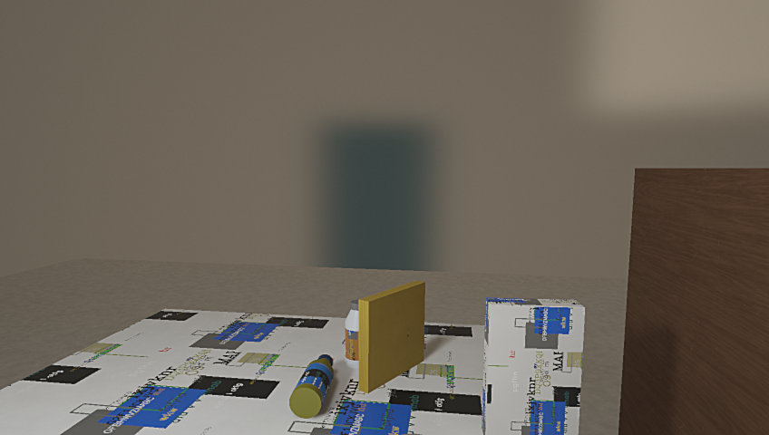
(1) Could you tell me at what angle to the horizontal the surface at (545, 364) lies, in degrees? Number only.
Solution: 90
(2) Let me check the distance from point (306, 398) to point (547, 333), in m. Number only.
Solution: 0.363
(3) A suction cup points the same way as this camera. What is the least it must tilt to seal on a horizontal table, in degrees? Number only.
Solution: 84
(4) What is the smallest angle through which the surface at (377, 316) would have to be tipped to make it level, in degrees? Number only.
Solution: 90
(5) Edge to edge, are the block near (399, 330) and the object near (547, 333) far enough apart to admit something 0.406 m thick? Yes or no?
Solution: No.
